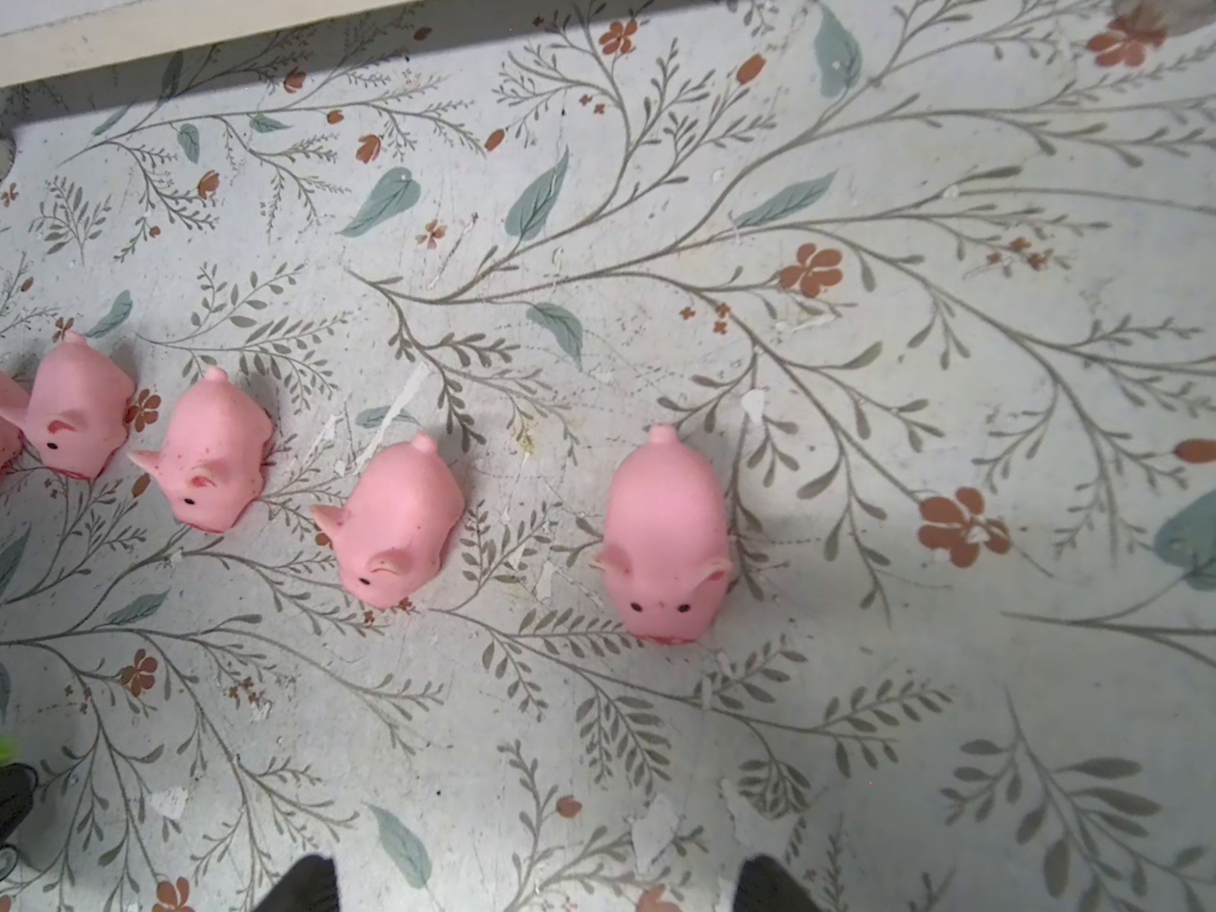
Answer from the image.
> Give me the width of the pink pig at pixel (x=405, y=506), please.
[A] 4 centimeters [B] 15 centimeters [C] 6 centimeters [D] 9 centimeters
[A] 4 centimeters
> Depth-wise, which is further back, the pink pig at pixel (x=405, y=506) or the placed pig at pixel (x=71, y=421)?
[A] the placed pig [B] the pink pig
[A] the placed pig
> how far the placed pig at pixel (x=71, y=421) from the pink pig at pixel (x=405, y=506)
[A] 66 centimeters [B] 7 centimeters [C] 15 centimeters [D] 31 centimeters
[C] 15 centimeters
